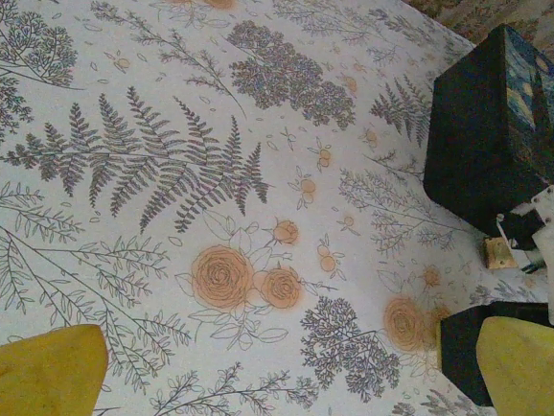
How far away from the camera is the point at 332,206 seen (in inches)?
11.53

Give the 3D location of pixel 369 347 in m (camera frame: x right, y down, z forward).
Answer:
(0.066, 0.099, 0.263)

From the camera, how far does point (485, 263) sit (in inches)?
13.86

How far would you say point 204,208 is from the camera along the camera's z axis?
24.5 cm

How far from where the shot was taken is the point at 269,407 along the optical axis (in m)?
0.219

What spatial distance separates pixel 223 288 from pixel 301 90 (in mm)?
185

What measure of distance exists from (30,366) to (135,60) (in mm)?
237

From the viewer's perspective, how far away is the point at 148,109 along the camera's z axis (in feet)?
0.826

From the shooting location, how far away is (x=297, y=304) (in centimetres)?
25.1

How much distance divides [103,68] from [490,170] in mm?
297

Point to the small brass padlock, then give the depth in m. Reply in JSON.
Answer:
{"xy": [498, 251], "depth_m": 0.338}

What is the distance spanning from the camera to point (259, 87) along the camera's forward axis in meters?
0.303

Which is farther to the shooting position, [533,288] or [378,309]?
[533,288]

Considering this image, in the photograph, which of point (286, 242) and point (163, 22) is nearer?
point (286, 242)

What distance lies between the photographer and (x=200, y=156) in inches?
10.13

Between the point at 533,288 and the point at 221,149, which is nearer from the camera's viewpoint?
the point at 221,149

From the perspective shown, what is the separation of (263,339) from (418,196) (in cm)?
20.1

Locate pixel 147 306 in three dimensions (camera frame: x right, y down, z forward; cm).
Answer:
(-7.2, 5.5, 20.9)
